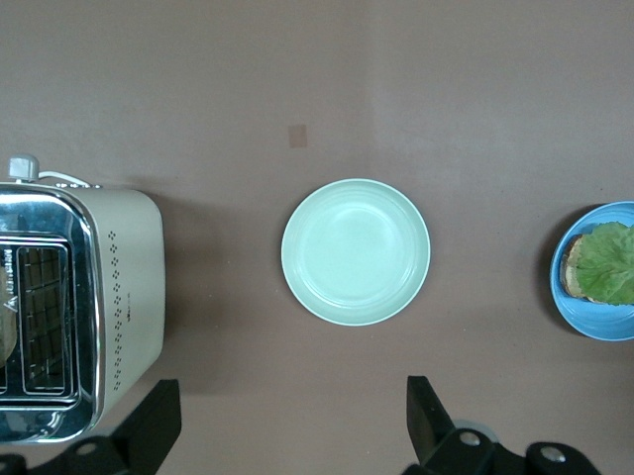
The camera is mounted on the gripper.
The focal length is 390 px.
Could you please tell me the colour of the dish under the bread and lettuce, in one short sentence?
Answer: The dish under the bread and lettuce is blue.
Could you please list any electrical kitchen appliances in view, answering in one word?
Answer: Toaster
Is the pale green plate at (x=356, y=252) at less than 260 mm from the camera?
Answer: No.
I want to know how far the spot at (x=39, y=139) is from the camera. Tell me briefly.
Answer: 507 mm, roughly.
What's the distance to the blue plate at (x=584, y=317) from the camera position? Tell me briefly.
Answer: Depth: 546 mm.
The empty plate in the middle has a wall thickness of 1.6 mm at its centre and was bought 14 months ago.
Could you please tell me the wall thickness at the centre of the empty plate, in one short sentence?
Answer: The empty plate's wall thickness at its centre is 1.6 mm.
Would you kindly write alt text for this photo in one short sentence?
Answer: A toaster, an empty mint-green plate and a blue dish of bread and lettuce sit on a plain surface.
